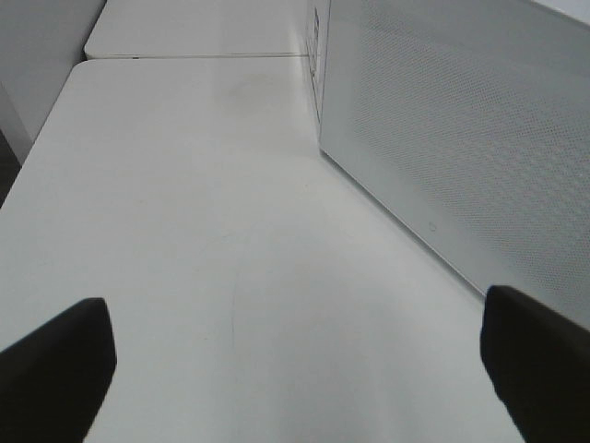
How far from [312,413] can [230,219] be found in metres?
0.212

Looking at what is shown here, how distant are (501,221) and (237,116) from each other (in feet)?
1.194

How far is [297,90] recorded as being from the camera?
64.8cm

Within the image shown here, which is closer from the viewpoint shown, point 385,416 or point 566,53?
point 566,53

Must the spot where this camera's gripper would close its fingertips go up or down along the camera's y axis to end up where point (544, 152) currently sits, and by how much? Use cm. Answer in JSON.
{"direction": "up", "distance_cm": 6.4}

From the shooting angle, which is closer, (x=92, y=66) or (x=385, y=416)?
(x=385, y=416)

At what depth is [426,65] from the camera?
14.22 inches

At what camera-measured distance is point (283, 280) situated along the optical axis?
0.429m

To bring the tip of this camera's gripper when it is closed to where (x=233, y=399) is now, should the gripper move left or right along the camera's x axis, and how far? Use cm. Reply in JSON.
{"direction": "left", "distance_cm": 4.6}

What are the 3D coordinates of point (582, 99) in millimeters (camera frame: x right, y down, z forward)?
(172, -61, 274)

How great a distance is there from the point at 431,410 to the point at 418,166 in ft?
0.664

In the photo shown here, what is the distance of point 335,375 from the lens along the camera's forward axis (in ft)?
1.207

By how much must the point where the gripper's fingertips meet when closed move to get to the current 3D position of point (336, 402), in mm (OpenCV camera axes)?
(33, 123, 232)

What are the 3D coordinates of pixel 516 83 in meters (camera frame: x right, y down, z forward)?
(0.148, -0.078, 0.305)

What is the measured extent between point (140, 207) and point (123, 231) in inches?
1.38

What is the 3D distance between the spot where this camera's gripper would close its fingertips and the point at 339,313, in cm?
29.6

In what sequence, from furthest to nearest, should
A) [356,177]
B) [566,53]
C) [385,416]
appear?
[356,177], [385,416], [566,53]

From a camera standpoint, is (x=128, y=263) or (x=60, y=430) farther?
(x=128, y=263)

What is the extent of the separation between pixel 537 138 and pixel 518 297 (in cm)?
23.6

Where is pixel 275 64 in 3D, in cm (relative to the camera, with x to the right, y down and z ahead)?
(-2.8, -20.9, 69.5)

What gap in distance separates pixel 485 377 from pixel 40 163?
51.6 centimetres

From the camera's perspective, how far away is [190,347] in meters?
0.383

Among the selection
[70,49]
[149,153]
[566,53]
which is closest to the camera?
[566,53]

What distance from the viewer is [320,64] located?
1.726 feet

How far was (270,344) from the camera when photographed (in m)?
0.385

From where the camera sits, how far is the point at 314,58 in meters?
0.591

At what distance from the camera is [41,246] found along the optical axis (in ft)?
1.493
